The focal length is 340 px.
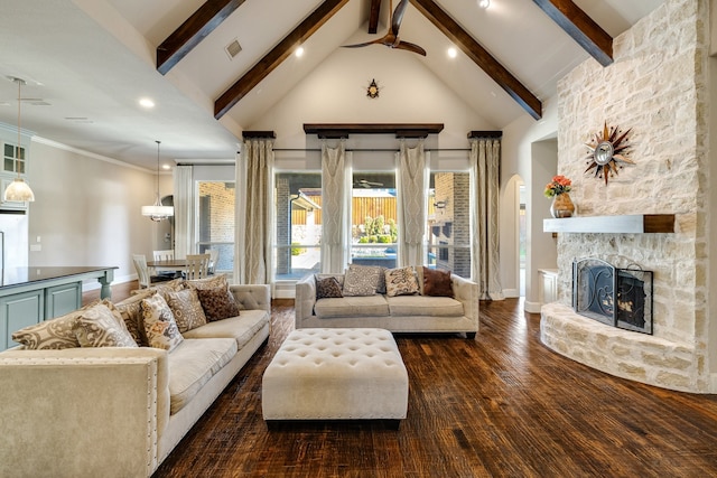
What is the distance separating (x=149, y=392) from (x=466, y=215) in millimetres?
6076

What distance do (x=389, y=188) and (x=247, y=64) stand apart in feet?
10.7

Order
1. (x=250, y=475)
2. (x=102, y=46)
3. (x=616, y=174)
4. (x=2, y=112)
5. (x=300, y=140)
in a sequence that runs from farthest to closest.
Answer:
(x=300, y=140) → (x=2, y=112) → (x=616, y=174) → (x=102, y=46) → (x=250, y=475)

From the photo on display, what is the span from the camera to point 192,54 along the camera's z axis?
12.9 ft

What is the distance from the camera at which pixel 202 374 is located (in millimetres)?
2236

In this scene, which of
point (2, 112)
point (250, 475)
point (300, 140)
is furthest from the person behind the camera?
point (300, 140)

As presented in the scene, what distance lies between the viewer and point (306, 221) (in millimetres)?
6883

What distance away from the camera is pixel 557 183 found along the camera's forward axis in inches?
166

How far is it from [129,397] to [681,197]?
426cm

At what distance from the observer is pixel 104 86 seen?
3797 millimetres

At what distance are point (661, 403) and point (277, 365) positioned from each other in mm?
2931

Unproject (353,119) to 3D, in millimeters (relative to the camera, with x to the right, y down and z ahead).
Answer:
(-95, -2264, 6500)

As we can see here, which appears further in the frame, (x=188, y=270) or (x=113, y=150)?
(x=113, y=150)

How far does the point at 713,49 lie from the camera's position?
280 cm

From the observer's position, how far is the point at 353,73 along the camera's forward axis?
6445 millimetres

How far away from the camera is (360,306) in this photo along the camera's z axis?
4.10m

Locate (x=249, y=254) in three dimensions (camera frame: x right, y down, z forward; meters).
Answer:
(-2.03, 0.29, 6.40)

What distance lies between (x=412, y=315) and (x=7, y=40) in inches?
180

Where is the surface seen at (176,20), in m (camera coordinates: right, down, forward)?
(-1.78, -2.13, 3.36)

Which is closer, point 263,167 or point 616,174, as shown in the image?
point 616,174

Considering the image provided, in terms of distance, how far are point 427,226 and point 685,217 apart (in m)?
4.05

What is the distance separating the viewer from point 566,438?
220 centimetres

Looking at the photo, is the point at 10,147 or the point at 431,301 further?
the point at 10,147
